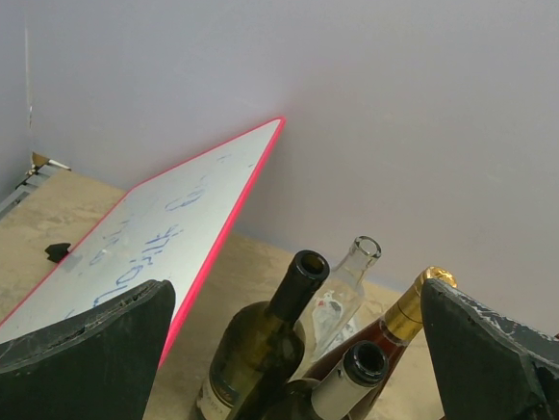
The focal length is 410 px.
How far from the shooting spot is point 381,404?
56.6 cm

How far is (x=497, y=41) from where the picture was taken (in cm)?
46.4

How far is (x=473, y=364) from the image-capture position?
0.095 meters

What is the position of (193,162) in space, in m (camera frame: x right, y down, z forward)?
(-0.122, -0.068, 0.612)

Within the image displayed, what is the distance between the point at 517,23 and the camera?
44.9cm

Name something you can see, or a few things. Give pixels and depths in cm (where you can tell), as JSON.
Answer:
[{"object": "white-capped bottle", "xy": [341, 383], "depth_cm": 26.5}, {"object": "gold-foiled bottle", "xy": [408, 311], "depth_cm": 30.7}, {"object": "clear bottle", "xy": [341, 292]}, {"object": "tabletop", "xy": [18, 234], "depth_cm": 58.7}, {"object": "red-edged whiteboard", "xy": [163, 234], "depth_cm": 42.3}, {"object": "open green bottle", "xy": [261, 350], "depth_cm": 34.7}]

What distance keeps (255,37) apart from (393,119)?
0.207 m

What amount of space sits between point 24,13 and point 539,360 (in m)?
0.681

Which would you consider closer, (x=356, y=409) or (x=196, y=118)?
(x=356, y=409)

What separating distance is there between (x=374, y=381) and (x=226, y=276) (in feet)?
1.361

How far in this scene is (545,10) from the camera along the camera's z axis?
435 millimetres

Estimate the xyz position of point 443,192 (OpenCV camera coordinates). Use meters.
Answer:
(0.245, -0.027, 0.599)

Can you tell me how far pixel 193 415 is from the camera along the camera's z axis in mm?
454

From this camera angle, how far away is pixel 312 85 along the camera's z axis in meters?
0.543

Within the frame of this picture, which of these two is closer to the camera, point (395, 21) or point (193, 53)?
point (395, 21)

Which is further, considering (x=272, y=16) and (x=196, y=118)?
(x=196, y=118)

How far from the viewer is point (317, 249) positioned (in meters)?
0.720

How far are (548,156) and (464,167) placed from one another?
112 mm
